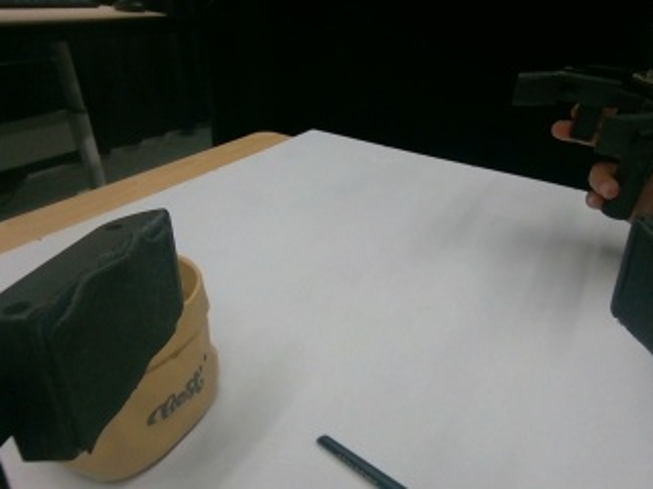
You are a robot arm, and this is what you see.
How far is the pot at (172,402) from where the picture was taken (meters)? 0.209
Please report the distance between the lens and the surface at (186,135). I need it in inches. 110.6
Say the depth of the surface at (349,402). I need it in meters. 0.249
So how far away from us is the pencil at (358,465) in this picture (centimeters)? 21.2
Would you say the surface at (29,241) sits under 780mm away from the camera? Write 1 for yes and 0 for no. 1
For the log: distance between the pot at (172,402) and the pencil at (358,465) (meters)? 0.092
